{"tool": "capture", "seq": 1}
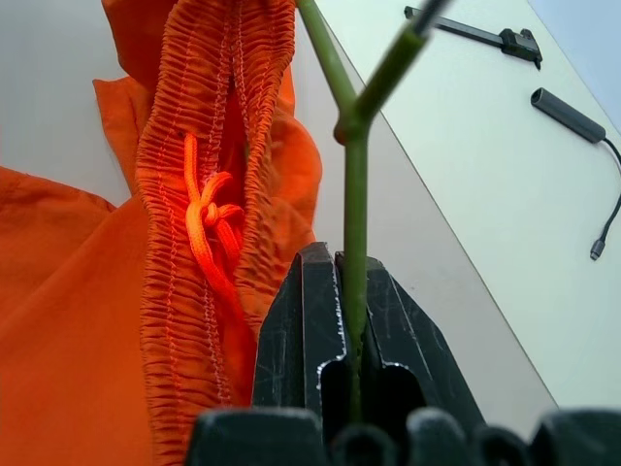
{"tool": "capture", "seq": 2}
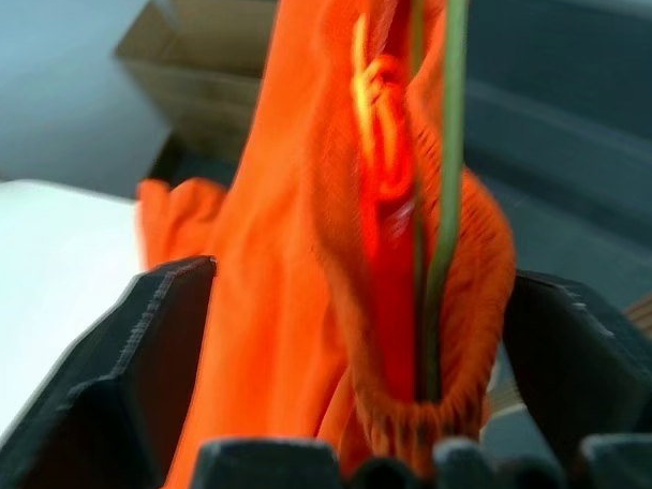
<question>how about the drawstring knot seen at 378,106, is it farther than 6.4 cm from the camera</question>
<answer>Yep.</answer>
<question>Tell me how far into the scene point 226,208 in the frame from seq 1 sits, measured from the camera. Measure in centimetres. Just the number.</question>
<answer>12</answer>
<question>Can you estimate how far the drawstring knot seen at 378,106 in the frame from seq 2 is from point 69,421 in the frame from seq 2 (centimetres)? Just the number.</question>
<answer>10</answer>
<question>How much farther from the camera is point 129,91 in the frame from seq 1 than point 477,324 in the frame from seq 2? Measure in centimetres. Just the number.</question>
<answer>21</answer>
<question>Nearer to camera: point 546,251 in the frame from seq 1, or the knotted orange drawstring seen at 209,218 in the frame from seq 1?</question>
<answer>knotted orange drawstring seen at 209,218 in the frame from seq 1</answer>
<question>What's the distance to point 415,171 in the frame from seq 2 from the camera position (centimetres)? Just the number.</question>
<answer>10</answer>
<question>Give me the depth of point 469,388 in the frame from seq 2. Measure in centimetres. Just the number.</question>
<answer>7</answer>
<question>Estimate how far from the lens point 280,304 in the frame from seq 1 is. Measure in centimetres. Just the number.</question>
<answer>7</answer>
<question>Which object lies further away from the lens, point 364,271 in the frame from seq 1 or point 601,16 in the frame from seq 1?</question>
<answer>point 601,16 in the frame from seq 1</answer>
